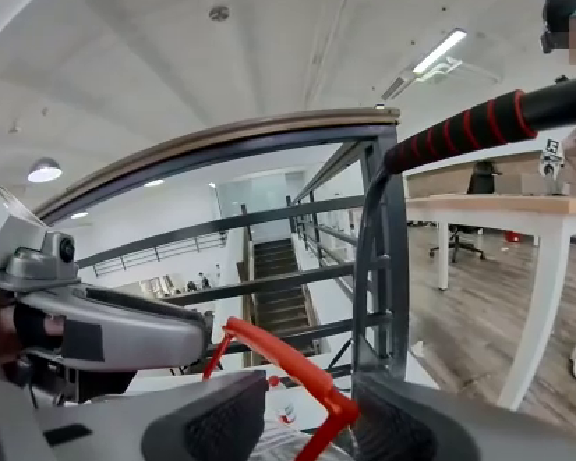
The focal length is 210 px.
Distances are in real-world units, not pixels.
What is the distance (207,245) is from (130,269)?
2.979 meters

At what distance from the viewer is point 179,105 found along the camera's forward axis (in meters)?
4.289

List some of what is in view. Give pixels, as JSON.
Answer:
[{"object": "white table", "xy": [509, 215]}, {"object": "handle", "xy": [318, 432]}]

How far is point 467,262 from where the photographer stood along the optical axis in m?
1.858

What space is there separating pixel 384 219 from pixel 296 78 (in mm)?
4730

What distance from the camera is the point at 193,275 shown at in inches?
250.75

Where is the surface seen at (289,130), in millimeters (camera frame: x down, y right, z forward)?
(-251, 1, 514)

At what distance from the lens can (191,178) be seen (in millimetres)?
6200

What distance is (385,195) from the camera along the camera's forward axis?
546mm

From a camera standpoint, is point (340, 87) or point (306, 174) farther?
point (306, 174)

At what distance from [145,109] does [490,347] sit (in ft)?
20.465

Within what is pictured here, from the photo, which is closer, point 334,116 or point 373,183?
point 373,183

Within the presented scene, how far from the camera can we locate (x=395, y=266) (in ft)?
1.800

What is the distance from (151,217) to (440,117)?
27.531ft

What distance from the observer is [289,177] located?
696.4 cm

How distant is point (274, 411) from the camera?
523mm

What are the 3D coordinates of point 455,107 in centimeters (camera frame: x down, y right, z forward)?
(-273.7, 334.9, 343.0)
